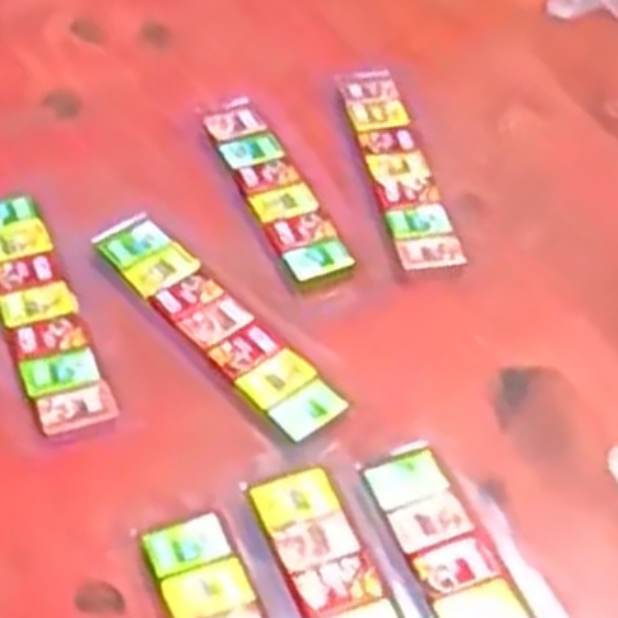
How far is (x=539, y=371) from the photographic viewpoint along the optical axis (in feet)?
1.427

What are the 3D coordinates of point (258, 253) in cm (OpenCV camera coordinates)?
(-2.0, -2.2, 46.0)

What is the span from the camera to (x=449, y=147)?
20.30 inches

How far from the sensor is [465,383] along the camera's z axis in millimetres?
427

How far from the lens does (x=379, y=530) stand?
0.375 meters

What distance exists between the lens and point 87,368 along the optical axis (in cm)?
41.5

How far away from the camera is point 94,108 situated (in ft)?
1.725

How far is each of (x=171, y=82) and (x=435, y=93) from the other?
0.122 metres

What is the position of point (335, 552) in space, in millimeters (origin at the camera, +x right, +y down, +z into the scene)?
(8, 76, 368)

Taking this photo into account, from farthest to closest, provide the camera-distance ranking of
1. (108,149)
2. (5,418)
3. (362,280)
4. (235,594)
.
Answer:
1. (108,149)
2. (362,280)
3. (5,418)
4. (235,594)

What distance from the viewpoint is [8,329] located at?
0.425 m

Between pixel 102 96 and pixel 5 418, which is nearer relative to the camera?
pixel 5 418

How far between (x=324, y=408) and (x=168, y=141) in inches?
6.27

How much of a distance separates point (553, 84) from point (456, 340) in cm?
17.8

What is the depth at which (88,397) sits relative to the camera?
0.406 meters

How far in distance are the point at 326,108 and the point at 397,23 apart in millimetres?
89

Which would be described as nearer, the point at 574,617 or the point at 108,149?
the point at 574,617

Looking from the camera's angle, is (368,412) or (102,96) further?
(102,96)

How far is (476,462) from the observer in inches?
15.85

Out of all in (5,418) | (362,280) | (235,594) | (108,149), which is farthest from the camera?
(108,149)

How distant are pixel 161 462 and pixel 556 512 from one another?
5.23 inches

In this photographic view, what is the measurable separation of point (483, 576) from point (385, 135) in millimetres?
218

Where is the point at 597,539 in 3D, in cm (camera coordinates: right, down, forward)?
(9.4, 7.5, 38.5)
